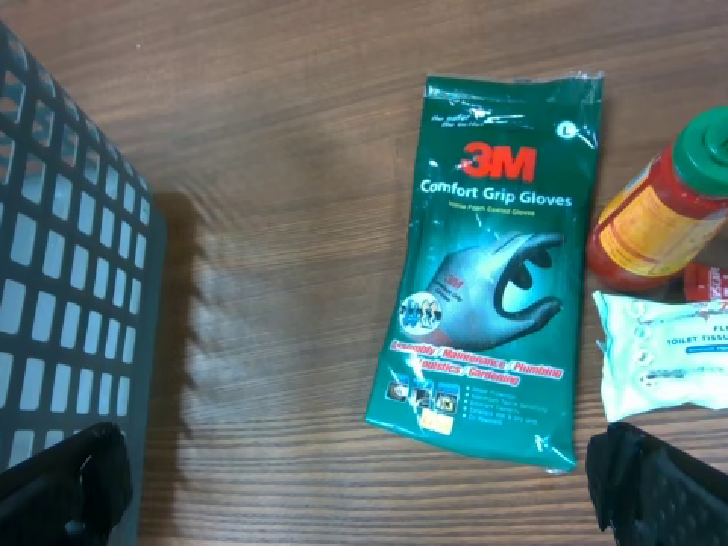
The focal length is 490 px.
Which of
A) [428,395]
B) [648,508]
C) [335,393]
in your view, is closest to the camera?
[648,508]

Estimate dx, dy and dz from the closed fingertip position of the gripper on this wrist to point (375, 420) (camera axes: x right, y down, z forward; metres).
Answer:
(0.008, 0.068, 0.243)

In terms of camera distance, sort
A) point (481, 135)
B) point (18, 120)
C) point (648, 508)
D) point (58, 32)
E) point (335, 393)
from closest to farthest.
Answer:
point (648, 508) < point (18, 120) < point (335, 393) < point (481, 135) < point (58, 32)

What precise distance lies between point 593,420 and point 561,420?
28 millimetres

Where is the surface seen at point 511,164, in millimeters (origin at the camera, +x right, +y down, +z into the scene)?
(114, -84, 379)

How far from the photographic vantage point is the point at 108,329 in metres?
0.33

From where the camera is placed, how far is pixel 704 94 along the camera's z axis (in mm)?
384

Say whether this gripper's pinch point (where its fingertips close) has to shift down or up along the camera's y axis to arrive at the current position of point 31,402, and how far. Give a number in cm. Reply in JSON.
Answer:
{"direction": "down", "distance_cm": 3.5}

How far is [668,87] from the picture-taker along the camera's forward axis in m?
0.39

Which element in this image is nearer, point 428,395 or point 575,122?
point 428,395

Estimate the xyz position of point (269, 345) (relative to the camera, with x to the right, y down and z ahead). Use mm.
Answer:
(-74, 57, 388)

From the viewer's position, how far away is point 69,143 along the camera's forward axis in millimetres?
303

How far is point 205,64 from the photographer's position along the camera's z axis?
0.49m

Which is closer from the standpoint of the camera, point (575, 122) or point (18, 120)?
point (18, 120)

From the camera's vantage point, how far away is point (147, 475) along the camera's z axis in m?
0.37

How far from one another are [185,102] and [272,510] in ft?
1.24

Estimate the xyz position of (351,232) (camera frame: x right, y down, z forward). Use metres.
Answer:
(-0.010, -0.033, 0.404)

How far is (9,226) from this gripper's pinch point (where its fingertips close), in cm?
24.7

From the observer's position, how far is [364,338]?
375mm

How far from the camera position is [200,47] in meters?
0.50

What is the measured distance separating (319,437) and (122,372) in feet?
0.48

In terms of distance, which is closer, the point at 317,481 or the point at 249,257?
the point at 317,481

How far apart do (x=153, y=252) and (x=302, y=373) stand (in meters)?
0.16

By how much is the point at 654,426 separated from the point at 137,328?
370 millimetres

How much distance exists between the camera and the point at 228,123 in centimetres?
46.4

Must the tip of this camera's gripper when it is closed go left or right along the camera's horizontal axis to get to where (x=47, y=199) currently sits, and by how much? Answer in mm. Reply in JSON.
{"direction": "left", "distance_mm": 180}

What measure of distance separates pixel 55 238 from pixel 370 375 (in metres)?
0.22
